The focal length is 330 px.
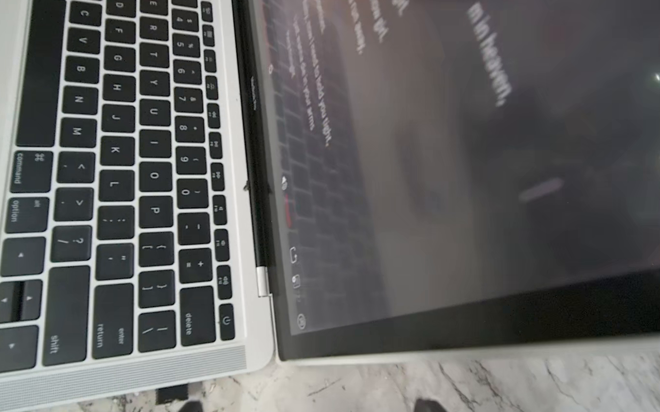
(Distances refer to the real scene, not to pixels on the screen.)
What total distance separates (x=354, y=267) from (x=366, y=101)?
5.6 cm

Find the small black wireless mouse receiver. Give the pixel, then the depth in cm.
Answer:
(171, 394), 14.2 cm

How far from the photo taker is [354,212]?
0.406ft

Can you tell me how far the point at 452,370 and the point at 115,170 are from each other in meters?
0.226

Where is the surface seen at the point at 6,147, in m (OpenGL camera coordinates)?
(-0.165, 0.028, -0.155)

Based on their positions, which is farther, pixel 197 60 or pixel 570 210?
pixel 197 60

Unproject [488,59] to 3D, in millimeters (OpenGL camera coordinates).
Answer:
(39, 34, -88)

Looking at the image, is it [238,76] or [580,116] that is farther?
[238,76]

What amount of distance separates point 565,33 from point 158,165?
0.585 ft

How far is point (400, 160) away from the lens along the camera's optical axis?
0.108 m

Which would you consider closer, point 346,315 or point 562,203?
point 562,203

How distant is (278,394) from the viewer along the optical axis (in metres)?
0.159

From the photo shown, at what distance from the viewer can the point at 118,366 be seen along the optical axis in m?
0.139

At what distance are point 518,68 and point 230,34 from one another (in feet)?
0.657

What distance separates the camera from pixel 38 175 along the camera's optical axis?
6.10 inches

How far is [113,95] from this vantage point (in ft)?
0.605

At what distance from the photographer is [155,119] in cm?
18.8

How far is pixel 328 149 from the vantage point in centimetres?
14.0
